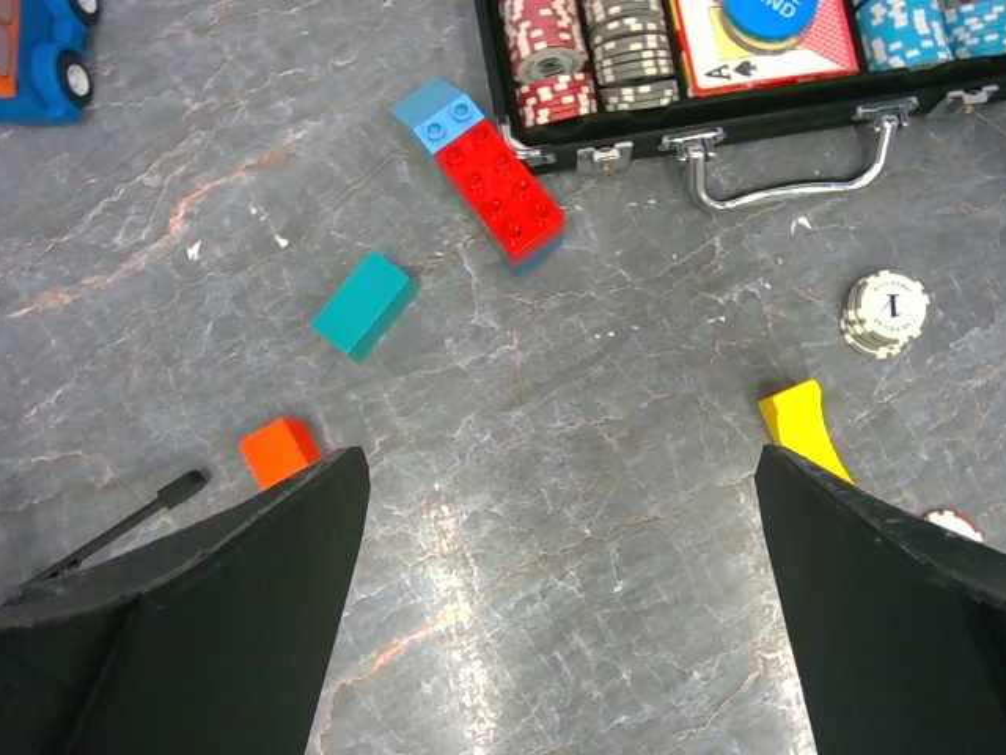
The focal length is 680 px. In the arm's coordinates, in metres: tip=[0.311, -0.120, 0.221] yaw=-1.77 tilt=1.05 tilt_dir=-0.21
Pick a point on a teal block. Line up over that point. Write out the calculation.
Teal block: at (352, 321)
Where the gripper would land: (561, 484)
Error right in the image ~ -0.104 m
Error up in the image ~ 0.080 m
Image right, in the arm's axes = (cos(yaw), sin(yaw)) = (cos(-1.77), sin(-1.77)) = (-0.198, -0.980)
Image up, in the arm's axes = (-sin(yaw), cos(yaw)) = (0.980, -0.198)
Move = error right * image right + error up * image up = -0.104 * (-0.198, -0.980) + 0.080 * (0.980, -0.198) = (0.099, 0.086) m
Target = tip + move = (0.311, -0.120) + (0.099, 0.086) = (0.410, -0.034) m
Length of the move = sqrt(0.099**2 + 0.086**2) = 0.131 m
Lined up already (within 0.02 m)? 0.131 >= 0.02, so no
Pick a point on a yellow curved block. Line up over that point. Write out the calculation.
Yellow curved block: at (793, 409)
Where the gripper would land: (561, 484)
Error right in the image ~ 0.116 m
Error up in the image ~ 0.037 m
Image right, in the arm's axes = (cos(yaw), sin(yaw)) = (cos(-1.77), sin(-1.77)) = (-0.198, -0.980)
Image up, in the arm's axes = (-sin(yaw), cos(yaw)) = (0.980, -0.198)
Move = error right * image right + error up * image up = 0.116 * (-0.198, -0.980) + 0.037 * (0.980, -0.198) = (0.013, -0.121) m
Target = tip + move = (0.311, -0.120) + (0.013, -0.121) = (0.324, -0.241) m
Length of the move = sqrt(0.013**2 + (-0.121)**2) = 0.122 m
Lined up already (within 0.02 m)? 0.122 >= 0.02, so no
